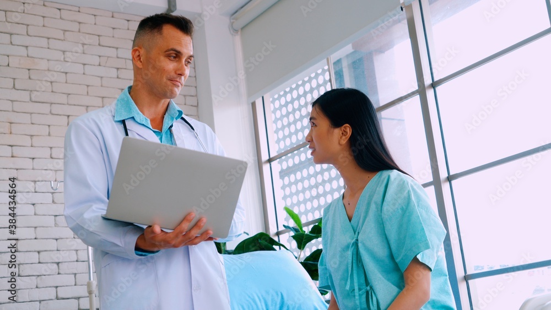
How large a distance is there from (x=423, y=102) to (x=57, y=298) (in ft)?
9.29

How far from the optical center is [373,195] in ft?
6.10

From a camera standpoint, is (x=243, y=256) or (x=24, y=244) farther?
(x=24, y=244)

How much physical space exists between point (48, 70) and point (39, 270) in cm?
153

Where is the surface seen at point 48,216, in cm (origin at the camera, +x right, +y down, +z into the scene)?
(-165, 44, 410)

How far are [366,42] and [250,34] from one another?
4.43ft

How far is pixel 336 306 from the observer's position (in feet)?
6.76

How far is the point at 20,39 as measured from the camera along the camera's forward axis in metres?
4.31

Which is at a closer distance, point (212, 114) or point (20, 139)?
point (20, 139)

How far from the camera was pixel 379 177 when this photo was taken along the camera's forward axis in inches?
74.7

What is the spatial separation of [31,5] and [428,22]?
3.02 metres

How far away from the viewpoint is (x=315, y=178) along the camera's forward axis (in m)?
4.44

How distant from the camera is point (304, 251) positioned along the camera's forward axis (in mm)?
4555

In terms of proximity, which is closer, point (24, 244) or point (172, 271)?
point (172, 271)

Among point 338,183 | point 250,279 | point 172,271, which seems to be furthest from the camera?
point 338,183

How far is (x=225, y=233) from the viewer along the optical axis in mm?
1585

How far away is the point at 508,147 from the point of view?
3170 millimetres

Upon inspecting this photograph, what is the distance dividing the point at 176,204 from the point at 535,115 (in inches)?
90.4

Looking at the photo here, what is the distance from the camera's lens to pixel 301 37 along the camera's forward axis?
4.39 m

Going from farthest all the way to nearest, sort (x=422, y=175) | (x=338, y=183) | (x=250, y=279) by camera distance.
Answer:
1. (x=338, y=183)
2. (x=422, y=175)
3. (x=250, y=279)

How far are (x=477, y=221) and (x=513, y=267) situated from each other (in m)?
0.33

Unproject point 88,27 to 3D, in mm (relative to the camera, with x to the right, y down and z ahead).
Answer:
(-1536, -1049, 4652)

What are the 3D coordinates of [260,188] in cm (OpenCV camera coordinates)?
(-13, 30, 502)
